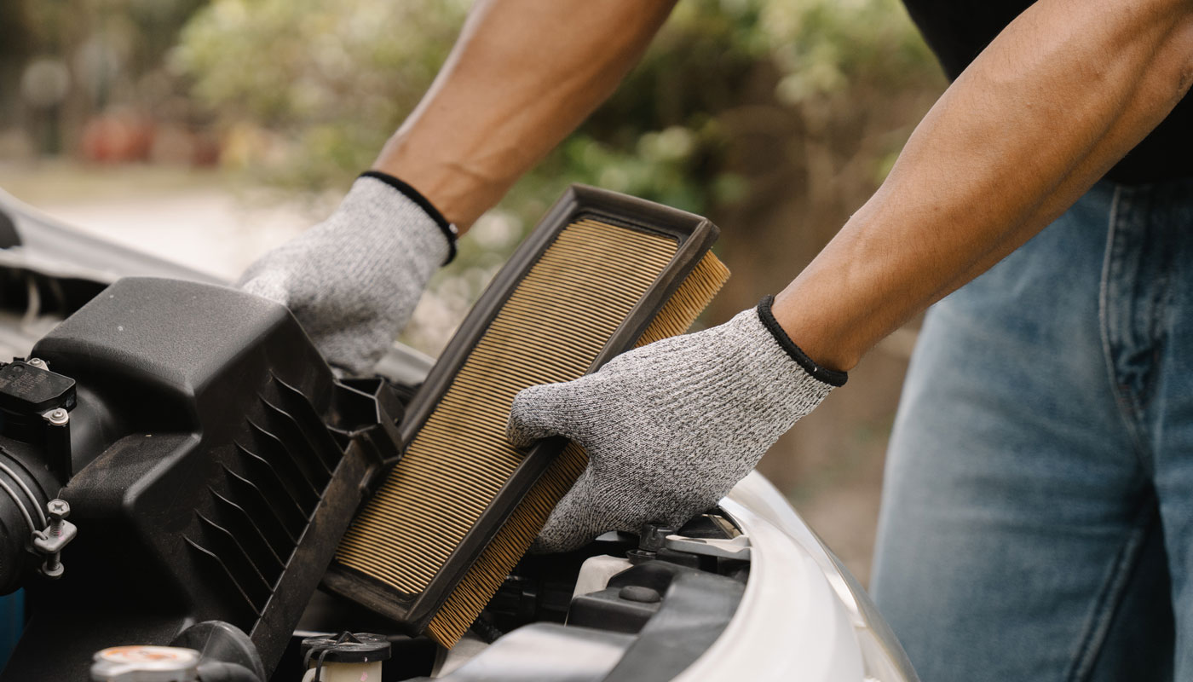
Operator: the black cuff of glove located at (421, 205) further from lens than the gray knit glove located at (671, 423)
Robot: yes
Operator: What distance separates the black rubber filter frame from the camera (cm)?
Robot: I'd say 92.6cm.
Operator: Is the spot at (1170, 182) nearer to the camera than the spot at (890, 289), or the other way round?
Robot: The spot at (890, 289) is closest.
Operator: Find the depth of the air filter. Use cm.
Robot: Estimated at 90.3cm.
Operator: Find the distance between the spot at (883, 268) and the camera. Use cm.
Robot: The depth is 79.1cm.
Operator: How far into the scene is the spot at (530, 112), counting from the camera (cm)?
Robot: Approximately 104.4cm.
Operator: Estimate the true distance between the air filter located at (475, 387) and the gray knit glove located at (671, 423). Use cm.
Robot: That's roughly 14.8cm.
